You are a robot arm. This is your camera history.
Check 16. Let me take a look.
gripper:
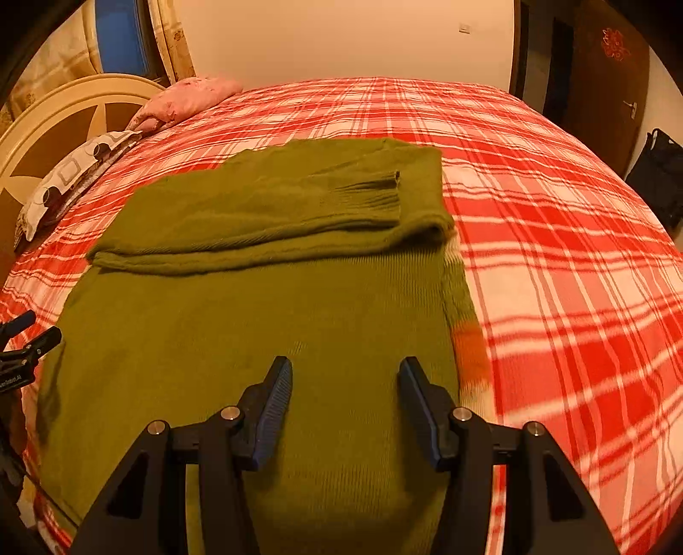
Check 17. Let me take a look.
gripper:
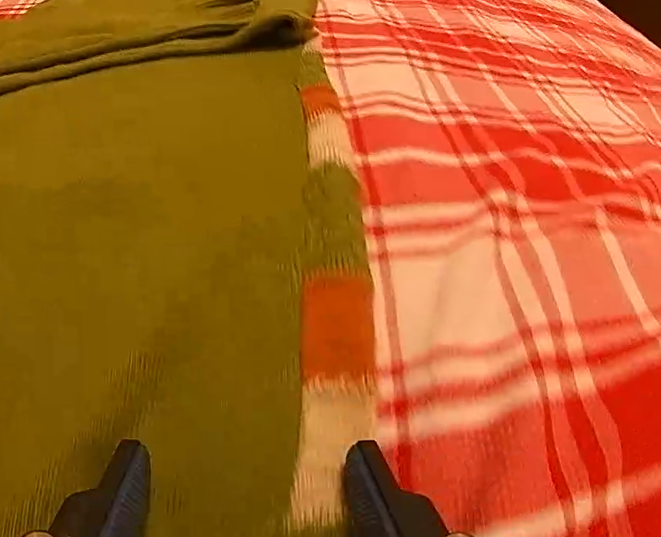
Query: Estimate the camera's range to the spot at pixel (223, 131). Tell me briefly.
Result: Maybe 0.211 metres.
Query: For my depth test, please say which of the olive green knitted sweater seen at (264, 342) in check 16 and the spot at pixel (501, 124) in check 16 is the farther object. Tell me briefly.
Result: The farther one is the spot at pixel (501, 124) in check 16.
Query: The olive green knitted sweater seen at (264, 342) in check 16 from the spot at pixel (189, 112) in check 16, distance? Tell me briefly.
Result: Best guess: 1.167 metres.
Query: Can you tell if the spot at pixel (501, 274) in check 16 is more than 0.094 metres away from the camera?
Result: Yes
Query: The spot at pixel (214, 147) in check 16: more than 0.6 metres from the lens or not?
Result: No
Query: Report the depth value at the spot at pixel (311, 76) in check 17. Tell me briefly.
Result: About 0.256 metres.
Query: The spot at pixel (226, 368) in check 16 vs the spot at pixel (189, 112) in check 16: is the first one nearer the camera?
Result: Yes
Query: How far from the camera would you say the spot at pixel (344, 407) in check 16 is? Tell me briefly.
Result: Roughly 0.117 metres.
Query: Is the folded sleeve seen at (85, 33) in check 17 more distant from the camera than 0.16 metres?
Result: Yes
